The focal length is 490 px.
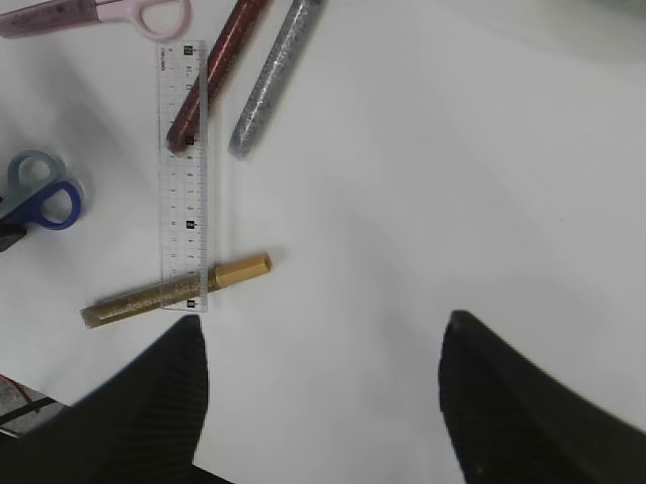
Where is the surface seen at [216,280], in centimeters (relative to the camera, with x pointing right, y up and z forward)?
(-6.7, -3.5, 30.5)

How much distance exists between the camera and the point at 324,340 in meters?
0.317

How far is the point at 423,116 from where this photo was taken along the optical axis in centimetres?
28.7

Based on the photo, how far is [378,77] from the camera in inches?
11.29

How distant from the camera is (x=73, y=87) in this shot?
309 mm

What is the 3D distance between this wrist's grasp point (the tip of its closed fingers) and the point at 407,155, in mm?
189

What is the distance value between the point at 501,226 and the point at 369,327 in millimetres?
101

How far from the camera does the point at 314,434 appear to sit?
33.0 cm

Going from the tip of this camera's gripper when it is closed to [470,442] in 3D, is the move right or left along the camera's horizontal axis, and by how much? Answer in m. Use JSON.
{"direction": "right", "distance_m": 0.030}

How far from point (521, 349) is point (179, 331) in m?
0.252

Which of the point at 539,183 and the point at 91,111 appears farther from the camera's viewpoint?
the point at 91,111

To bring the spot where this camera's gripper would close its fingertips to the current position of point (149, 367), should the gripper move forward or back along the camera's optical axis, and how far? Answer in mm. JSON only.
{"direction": "back", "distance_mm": 29}

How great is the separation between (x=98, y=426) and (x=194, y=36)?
0.265 meters

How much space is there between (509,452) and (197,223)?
243 mm

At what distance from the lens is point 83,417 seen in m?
0.077

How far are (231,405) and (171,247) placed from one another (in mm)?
117

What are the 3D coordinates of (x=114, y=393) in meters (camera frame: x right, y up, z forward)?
(-0.035, -0.028, 0.083)

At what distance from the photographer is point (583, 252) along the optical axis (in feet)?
0.946

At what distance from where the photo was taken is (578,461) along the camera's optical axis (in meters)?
0.063

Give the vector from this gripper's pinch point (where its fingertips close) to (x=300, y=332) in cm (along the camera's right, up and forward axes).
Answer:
(-1.5, -4.5, 19.7)

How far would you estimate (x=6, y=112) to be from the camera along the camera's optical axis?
31.8 cm

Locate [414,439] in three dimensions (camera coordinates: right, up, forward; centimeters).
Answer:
(5.7, -13.9, 32.1)

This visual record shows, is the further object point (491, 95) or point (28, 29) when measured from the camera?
point (28, 29)

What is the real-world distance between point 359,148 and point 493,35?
0.095 metres
